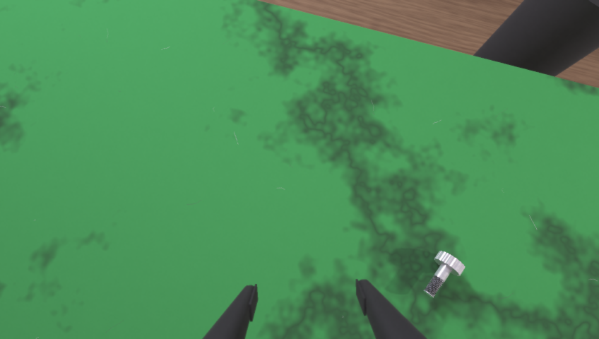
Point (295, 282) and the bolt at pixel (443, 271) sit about 105 mm from each other.
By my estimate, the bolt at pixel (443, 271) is 219 mm from the camera.
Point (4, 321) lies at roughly 220 mm from the camera.
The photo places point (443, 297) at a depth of 227 mm.
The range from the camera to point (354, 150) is 253 mm.
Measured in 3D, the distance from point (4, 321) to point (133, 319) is 90 mm.
